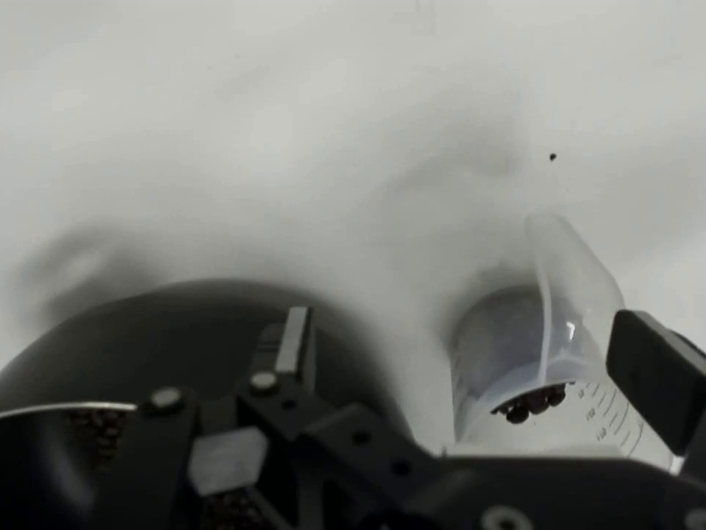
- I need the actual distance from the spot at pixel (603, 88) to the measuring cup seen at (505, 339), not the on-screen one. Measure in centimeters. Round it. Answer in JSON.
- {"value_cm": 12}
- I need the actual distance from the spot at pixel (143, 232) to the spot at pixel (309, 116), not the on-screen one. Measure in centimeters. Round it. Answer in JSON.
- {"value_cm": 11}
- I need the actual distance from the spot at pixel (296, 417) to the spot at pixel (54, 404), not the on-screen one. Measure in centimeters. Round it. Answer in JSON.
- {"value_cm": 14}
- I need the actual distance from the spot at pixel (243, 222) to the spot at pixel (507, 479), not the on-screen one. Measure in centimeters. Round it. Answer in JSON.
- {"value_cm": 21}
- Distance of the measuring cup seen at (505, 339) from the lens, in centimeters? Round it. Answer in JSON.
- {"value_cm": 25}
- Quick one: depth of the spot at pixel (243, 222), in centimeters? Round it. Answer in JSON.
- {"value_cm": 27}
